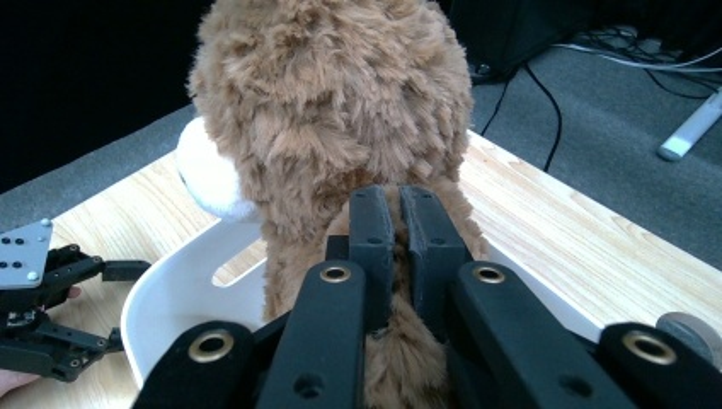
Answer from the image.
[request] Find the depth of pixel (607,312).
[reply] Approx. 32.4 centimetres.
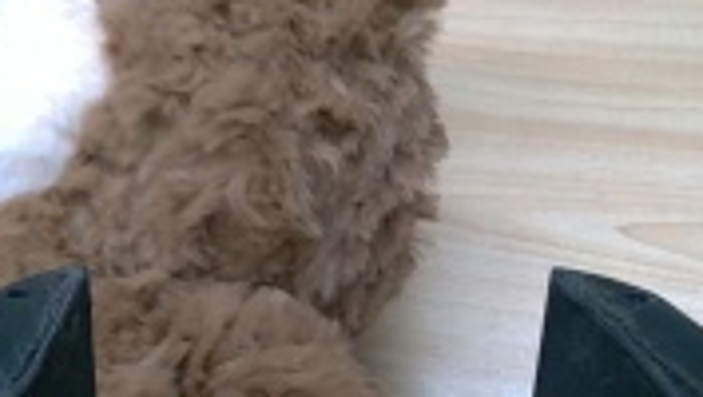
[request] Find the depth of pixel (41,267).
[reply] Approx. 16.2 centimetres.
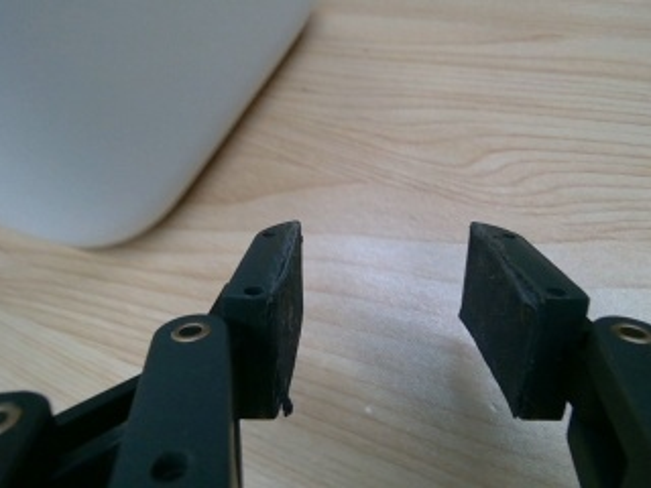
[request] Find the depth of pixel (593,362).
[reply] Approx. 6.4 centimetres.
